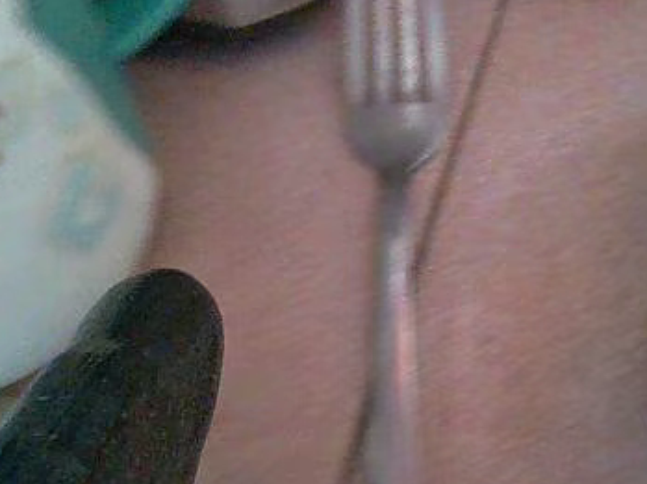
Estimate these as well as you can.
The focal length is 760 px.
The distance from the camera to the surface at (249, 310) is 0.143 m.
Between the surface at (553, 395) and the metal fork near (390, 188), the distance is 0.058 m.
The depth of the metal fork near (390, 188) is 0.158 m.
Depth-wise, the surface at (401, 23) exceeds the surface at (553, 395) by 0.067 m.
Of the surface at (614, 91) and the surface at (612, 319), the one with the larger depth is the surface at (614, 91).
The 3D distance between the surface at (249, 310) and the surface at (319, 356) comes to 0.018 m.
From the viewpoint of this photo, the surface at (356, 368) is 0.131 m away.
